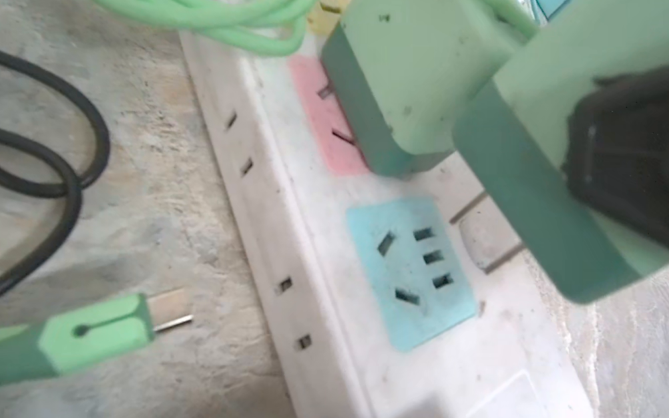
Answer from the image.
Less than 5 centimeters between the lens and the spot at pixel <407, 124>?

no

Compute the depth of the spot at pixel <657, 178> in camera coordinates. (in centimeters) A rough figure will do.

6 centimeters

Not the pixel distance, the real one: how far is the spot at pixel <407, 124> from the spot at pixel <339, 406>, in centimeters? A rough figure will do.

6 centimeters

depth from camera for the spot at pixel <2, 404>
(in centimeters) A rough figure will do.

9 centimeters

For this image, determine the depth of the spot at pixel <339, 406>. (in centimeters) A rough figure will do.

9 centimeters

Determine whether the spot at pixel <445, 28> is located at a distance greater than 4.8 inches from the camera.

no

